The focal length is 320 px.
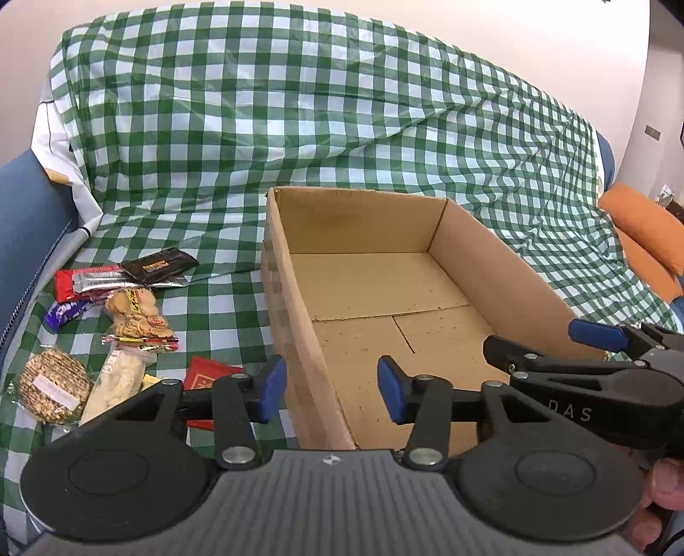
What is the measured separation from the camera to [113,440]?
55 millimetres

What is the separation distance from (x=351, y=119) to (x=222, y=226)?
338 mm

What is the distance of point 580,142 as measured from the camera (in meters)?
0.839

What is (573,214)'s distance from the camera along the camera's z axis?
897 millimetres

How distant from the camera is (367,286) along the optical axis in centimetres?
42.5

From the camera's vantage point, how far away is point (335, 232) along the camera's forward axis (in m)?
0.448

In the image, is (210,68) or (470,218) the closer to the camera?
(470,218)

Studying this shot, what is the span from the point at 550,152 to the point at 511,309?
0.801 m

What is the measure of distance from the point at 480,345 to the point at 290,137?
491 mm

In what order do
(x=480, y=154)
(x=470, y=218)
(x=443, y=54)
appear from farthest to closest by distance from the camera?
(x=480, y=154) > (x=443, y=54) > (x=470, y=218)

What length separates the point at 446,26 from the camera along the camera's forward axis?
60.6cm

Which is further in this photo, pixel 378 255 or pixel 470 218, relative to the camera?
pixel 378 255

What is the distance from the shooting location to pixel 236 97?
19.88 inches

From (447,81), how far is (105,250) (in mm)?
800

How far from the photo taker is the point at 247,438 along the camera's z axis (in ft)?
0.216

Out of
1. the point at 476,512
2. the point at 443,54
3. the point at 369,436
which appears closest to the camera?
the point at 476,512

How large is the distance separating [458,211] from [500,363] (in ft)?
1.088

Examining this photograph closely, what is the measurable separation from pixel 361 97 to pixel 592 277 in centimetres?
75.4

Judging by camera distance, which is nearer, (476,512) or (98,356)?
(476,512)

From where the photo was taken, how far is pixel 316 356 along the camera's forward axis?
19.2 centimetres

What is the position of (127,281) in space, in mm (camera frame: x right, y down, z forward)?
(-261, -6, 342)

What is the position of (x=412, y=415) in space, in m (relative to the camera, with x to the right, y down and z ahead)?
(0.026, 0.042, 0.095)

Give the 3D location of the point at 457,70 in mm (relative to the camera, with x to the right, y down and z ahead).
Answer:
(308, -535, 612)
